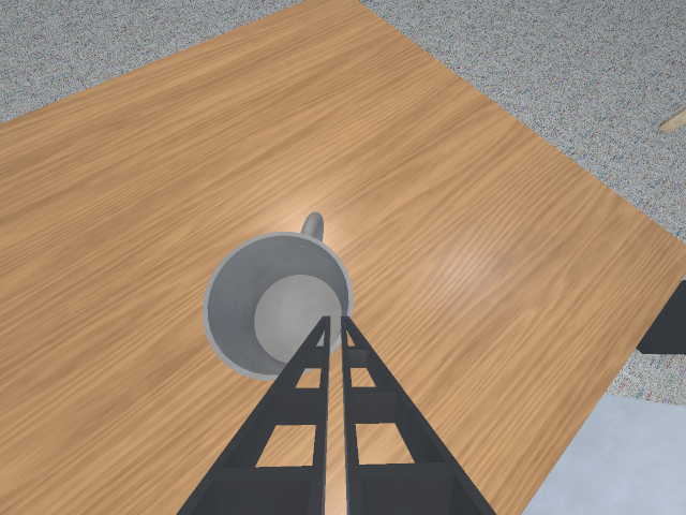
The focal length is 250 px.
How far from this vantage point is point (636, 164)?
148.5 centimetres

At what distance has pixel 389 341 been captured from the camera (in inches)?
9.28

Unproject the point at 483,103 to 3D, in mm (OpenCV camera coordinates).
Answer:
(202, -221, 353)

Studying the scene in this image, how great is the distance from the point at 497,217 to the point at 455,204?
5.1cm

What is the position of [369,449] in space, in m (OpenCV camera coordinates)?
(0.022, 0.160, 0.206)

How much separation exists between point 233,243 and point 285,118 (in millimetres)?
185

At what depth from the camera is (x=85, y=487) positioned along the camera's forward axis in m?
0.189

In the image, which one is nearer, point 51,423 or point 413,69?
point 51,423

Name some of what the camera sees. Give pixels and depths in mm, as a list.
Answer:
- mug (274,299): 240 mm

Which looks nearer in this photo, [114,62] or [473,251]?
[473,251]

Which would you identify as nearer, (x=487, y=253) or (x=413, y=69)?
(x=487, y=253)

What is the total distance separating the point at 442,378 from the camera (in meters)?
0.227

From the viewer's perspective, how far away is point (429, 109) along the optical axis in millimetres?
344

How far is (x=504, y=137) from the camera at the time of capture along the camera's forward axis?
332 millimetres

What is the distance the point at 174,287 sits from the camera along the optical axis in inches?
9.61

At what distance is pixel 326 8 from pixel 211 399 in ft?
1.920

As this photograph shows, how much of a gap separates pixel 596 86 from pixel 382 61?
7.700 ft

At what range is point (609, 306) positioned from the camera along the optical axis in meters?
0.258
